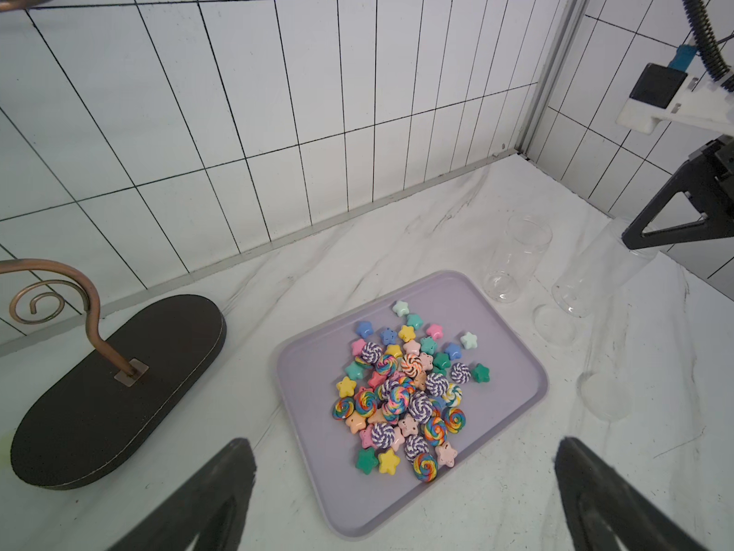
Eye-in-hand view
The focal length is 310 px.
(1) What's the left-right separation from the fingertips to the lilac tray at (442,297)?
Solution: Looks like 6.9cm to the right.
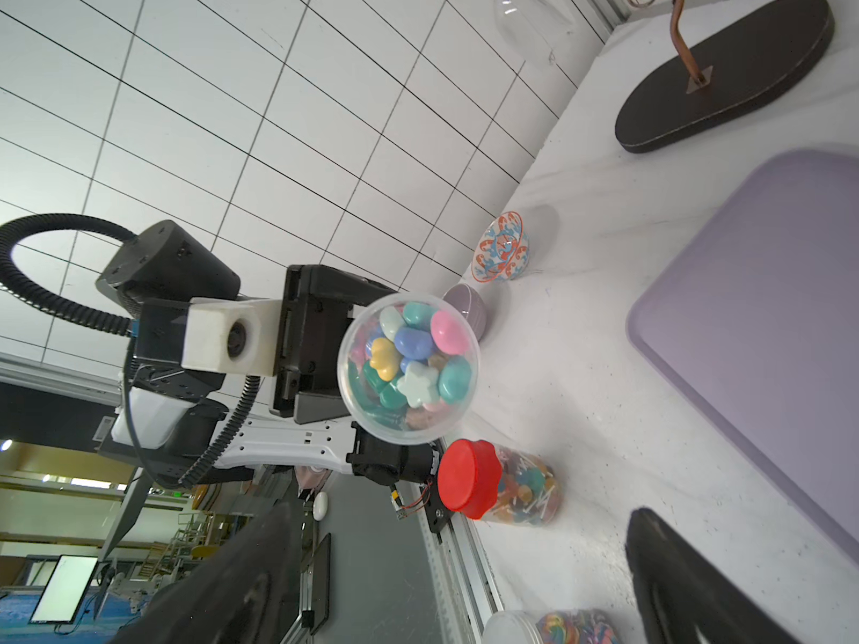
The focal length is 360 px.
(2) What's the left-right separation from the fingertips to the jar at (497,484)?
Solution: Looks like 3.9cm to the right.
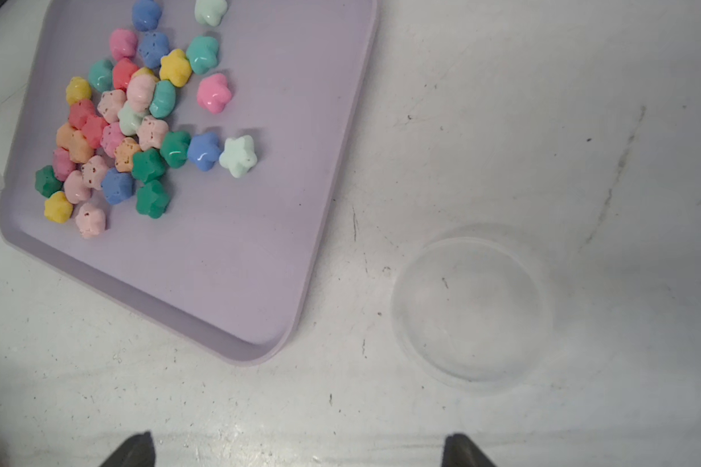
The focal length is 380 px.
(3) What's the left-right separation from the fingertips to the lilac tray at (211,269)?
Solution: Looks like 5.6cm to the left.
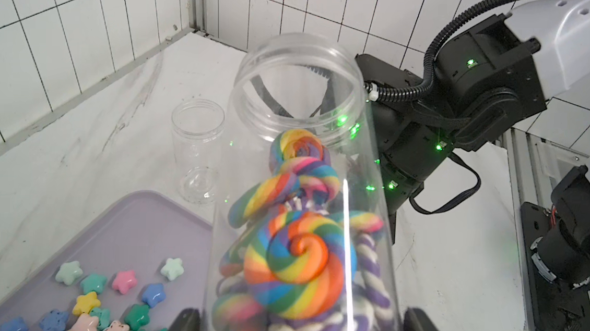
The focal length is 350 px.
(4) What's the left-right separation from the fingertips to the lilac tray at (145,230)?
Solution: Looks like 18.2cm to the left.
